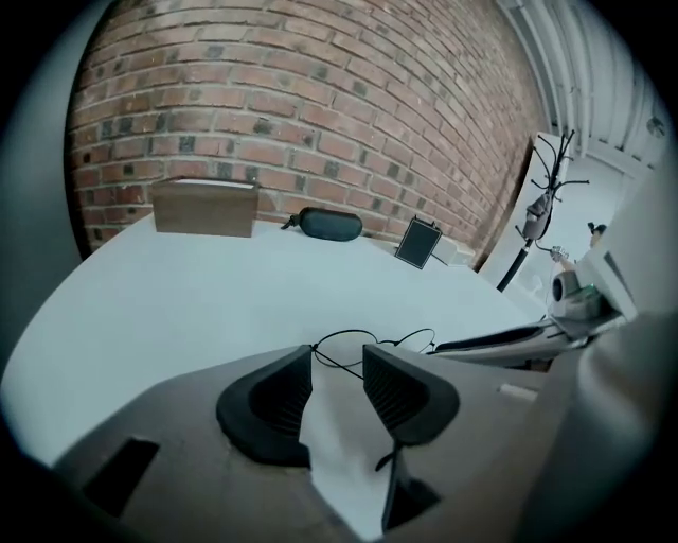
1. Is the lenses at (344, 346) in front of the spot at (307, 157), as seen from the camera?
yes
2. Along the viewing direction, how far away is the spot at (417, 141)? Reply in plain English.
Somewhere near 16 inches.
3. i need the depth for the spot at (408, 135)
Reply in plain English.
Looks like 15 inches.
